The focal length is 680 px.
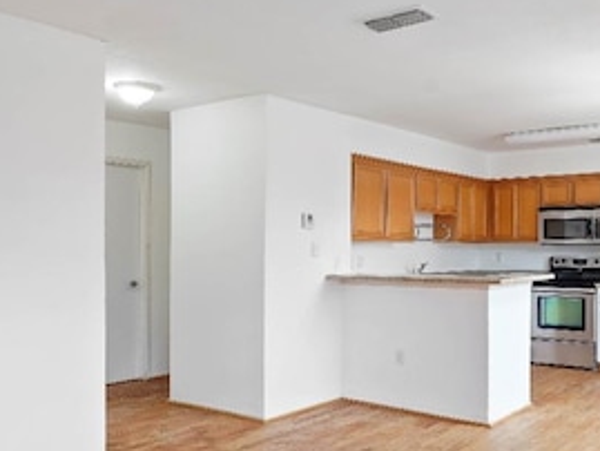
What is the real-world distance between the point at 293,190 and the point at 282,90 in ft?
2.52

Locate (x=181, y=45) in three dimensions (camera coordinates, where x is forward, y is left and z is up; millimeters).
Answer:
(4044, 625, 1010)

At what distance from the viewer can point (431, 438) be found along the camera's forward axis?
4439 mm

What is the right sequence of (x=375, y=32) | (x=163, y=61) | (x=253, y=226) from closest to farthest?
1. (x=375, y=32)
2. (x=163, y=61)
3. (x=253, y=226)

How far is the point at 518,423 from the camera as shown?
4.67 m

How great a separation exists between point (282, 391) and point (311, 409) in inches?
13.1

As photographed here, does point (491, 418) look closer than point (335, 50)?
No

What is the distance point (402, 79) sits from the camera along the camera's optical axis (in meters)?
4.47

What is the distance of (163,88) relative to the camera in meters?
5.10

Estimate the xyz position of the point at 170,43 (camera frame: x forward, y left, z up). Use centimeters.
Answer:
(402, 68, 101)

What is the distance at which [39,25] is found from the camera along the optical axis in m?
3.82

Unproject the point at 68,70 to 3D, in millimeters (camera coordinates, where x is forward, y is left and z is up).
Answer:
(3928, 1178, 820)

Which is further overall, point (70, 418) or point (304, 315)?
point (304, 315)

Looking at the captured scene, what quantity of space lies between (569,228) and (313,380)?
328cm

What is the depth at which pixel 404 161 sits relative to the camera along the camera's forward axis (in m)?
6.39

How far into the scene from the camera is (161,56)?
4296 mm

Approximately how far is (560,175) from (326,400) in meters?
3.58

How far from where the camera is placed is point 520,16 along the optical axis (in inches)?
124

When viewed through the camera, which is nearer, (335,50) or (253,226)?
(335,50)

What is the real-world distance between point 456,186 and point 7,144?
444 centimetres

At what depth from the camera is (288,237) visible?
5261 mm

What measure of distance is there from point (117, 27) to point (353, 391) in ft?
10.8

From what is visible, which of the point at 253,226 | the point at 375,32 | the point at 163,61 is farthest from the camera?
the point at 253,226
